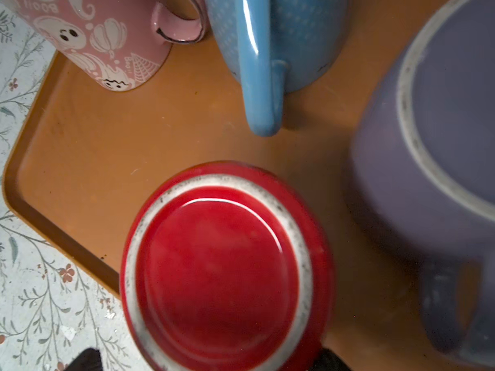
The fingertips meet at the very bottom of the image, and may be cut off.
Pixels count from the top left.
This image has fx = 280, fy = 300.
How far up or down in the gripper frame must the TCP shift to be aligned with the red mug at (220, 281)? Write numbers in words. Answer: up twenty-two millimetres
How far ahead along the tool axis is the red mug at (220, 281) from the TCP? Write numbers in words. Answer: fourteen millimetres
The red mug at (220, 281), left or right of the fingertips, and how much? Write numbers in words. Answer: right six millimetres
